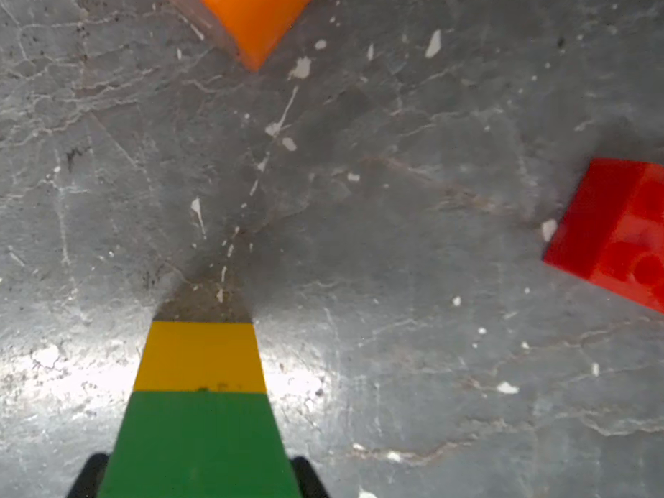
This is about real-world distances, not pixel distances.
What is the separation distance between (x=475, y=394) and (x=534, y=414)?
0.78 inches

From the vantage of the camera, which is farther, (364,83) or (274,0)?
(364,83)

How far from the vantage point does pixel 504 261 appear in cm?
16.5

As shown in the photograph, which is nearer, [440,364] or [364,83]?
[364,83]

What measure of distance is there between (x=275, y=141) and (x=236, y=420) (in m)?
0.074

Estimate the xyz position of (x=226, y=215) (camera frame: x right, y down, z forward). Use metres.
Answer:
(-0.032, -0.009, 0.142)

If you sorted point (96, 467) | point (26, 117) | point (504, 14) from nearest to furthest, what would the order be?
point (96, 467) < point (26, 117) < point (504, 14)

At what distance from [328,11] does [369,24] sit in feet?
0.040

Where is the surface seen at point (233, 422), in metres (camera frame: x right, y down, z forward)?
(-0.021, 0.033, 0.099)

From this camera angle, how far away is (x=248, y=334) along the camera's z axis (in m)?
0.142

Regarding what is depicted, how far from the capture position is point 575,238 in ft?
0.524

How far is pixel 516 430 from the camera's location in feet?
0.589

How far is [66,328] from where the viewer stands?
0.451 ft

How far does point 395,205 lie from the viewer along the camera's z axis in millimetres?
153

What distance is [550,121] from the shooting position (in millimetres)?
158

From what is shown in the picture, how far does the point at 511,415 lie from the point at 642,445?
0.141 ft

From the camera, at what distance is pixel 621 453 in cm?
19.0

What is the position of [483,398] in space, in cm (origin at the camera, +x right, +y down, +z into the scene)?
(4.4, 4.3, 17.4)

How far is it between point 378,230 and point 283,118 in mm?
42

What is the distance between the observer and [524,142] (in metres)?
0.158

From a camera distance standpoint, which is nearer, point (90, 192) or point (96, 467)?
point (96, 467)

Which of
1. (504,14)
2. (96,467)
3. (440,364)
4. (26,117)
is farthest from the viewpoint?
(440,364)

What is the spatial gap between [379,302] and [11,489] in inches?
5.23
